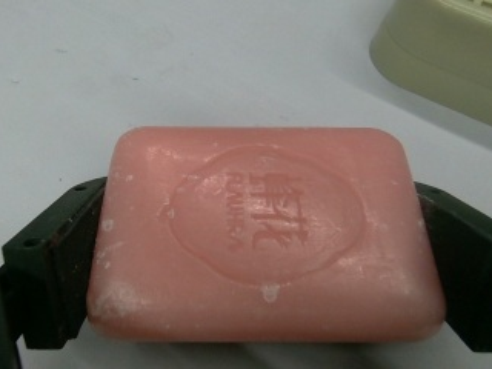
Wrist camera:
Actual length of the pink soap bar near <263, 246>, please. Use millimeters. 70 millimeters
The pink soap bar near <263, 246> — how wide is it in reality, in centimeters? 4.6 centimeters
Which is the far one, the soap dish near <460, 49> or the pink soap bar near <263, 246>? The soap dish
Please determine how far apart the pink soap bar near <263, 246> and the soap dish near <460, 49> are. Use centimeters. 10.0 centimeters
